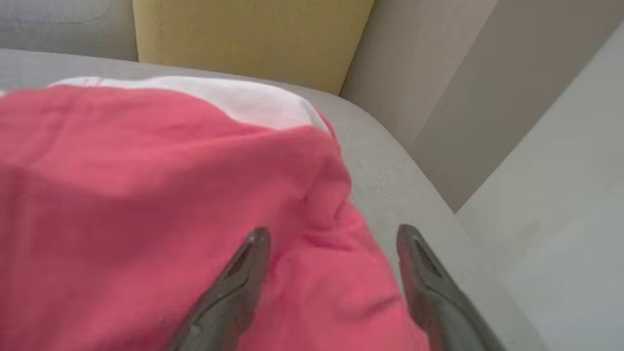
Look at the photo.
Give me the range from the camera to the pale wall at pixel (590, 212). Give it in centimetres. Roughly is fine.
43 cm
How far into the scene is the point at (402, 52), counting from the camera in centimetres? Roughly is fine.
45 cm
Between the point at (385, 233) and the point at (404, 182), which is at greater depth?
the point at (404, 182)
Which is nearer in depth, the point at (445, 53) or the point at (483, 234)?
the point at (445, 53)
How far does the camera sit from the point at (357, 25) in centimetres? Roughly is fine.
48 cm
